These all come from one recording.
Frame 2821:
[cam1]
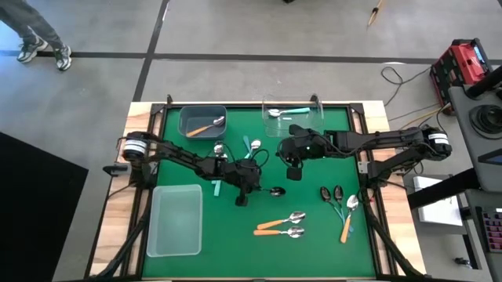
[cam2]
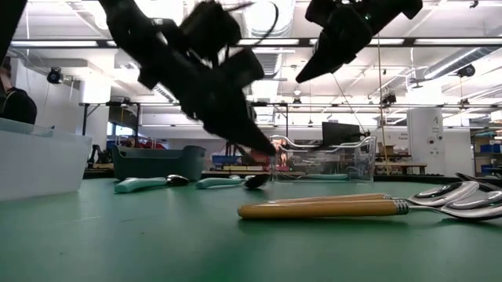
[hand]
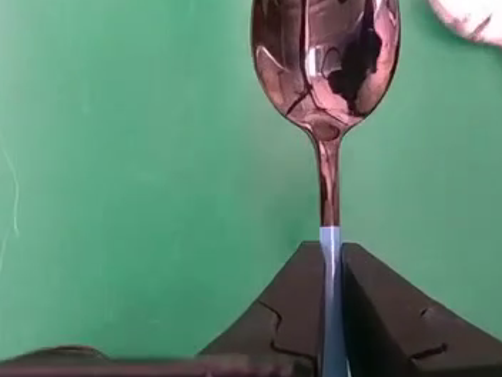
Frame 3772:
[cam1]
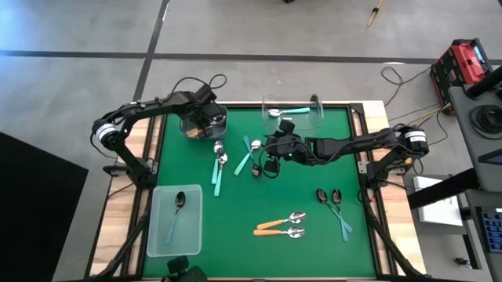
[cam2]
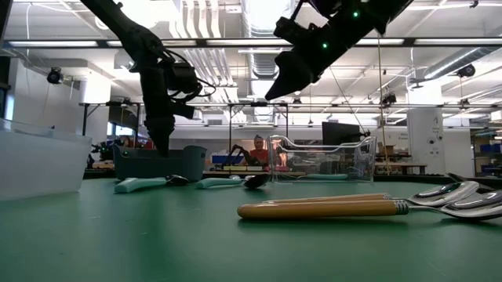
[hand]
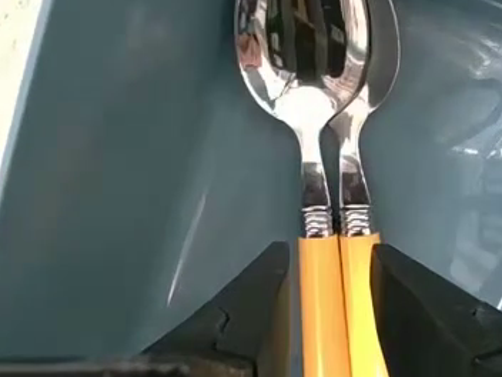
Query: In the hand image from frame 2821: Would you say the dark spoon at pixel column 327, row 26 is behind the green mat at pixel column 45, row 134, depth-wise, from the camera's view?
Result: Nope
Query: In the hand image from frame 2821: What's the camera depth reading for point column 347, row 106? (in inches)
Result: I'd say 4.1 in.
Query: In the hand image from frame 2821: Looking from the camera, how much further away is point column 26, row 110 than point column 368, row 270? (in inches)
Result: Around 4.3 in deeper.
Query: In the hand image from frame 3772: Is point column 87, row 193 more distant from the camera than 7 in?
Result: Nope
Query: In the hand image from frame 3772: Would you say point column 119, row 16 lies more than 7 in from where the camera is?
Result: Nope
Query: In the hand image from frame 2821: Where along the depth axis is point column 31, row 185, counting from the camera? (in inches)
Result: Roughly 7.0 in.
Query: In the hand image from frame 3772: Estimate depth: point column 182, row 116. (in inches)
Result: I'd say 5.7 in.
